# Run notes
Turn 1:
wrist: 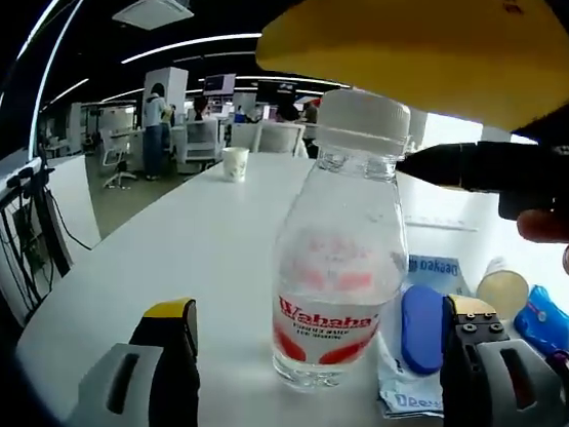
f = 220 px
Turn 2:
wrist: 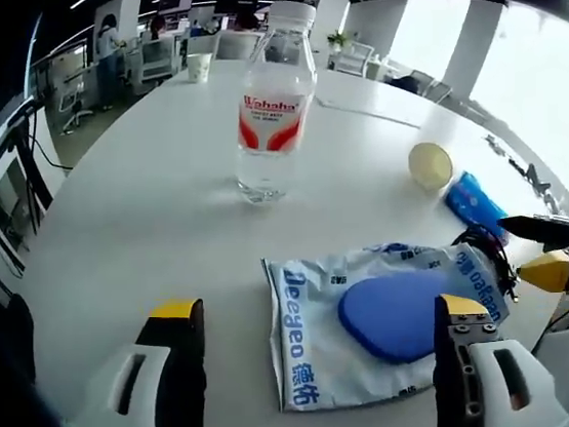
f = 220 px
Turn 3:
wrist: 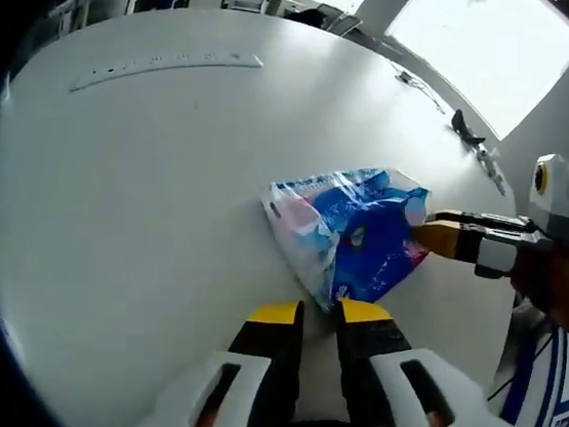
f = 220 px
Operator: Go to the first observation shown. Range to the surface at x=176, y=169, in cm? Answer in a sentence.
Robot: The distance between the camera and the surface at x=176, y=169 comes out to 300.8 cm.
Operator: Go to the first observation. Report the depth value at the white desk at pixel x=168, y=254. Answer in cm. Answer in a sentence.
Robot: The estimated depth of the white desk at pixel x=168, y=254 from the camera is 25.8 cm.
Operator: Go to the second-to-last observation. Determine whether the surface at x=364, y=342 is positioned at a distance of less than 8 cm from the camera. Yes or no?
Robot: No.
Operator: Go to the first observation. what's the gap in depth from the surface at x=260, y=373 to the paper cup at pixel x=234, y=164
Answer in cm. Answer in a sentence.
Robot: Taking the surface at x=260, y=373 as the reference, the paper cup at pixel x=234, y=164 is farther away by 39.6 cm.
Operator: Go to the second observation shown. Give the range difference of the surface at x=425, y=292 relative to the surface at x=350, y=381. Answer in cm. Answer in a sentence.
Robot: The front-to-back separation from the surface at x=350, y=381 back to the surface at x=425, y=292 is 4.4 cm.
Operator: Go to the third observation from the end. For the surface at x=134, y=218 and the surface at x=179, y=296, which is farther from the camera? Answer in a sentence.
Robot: Of the surface at x=134, y=218 and the surface at x=179, y=296, the more remote from the camera is the surface at x=134, y=218.
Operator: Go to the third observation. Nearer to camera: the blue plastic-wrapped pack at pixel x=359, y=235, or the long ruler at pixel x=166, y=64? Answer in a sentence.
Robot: For the blue plastic-wrapped pack at pixel x=359, y=235 versus the long ruler at pixel x=166, y=64, closer to the camera is the blue plastic-wrapped pack.
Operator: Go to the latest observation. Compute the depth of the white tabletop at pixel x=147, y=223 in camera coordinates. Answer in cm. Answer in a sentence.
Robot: The depth of the white tabletop at pixel x=147, y=223 is 12.0 cm.
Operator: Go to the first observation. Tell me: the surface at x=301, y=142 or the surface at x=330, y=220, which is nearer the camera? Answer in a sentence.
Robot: From the camera's viewpoint, the closer of the surface at x=301, y=142 and the surface at x=330, y=220 is the surface at x=330, y=220.
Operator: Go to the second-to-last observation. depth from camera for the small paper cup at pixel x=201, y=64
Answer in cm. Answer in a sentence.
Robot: In camera coordinates, the small paper cup at pixel x=201, y=64 has a depth of 44.9 cm.
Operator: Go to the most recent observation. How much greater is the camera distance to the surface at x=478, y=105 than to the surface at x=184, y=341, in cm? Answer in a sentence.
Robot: Relative to the surface at x=184, y=341, the surface at x=478, y=105 is further back by 110.2 cm.
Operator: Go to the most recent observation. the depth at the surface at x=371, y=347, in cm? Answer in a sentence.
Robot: The distance between the lens and the surface at x=371, y=347 is 6.3 cm.
